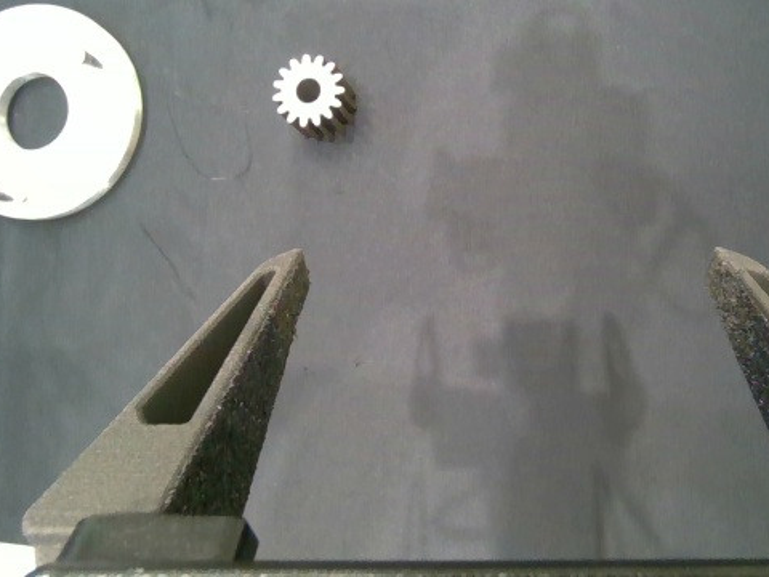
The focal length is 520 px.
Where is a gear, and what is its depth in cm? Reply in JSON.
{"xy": [314, 95], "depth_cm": 30.2}
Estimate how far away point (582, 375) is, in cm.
29.8
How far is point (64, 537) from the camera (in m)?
0.064
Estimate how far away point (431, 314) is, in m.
0.307
